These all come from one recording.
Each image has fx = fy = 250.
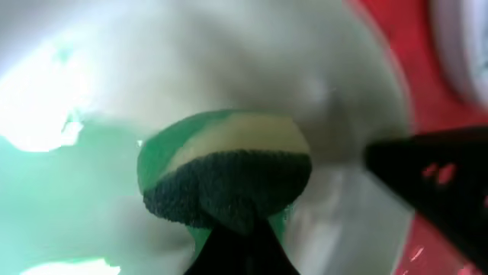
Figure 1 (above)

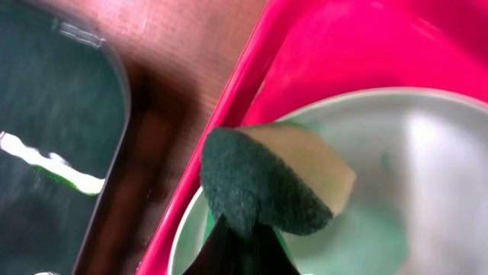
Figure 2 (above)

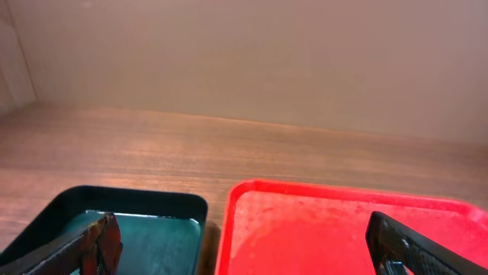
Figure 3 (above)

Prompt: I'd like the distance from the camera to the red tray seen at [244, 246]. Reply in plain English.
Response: The camera is 304 mm from the red tray seen at [244, 246].

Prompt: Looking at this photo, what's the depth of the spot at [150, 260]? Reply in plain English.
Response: Somewhere near 275 mm.

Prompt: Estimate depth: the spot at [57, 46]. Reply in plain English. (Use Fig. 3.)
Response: Looks like 560 mm.

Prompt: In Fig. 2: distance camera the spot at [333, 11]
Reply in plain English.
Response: Close to 106 mm.

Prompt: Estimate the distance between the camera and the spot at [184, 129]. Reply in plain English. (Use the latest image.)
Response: Looks like 560 mm.

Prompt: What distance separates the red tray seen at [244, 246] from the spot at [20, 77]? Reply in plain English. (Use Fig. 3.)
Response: Best guess: 652 mm.

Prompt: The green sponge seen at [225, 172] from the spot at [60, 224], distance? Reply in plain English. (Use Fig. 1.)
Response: Best guess: 60 mm.

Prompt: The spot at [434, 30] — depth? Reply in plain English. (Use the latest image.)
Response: About 509 mm from the camera.

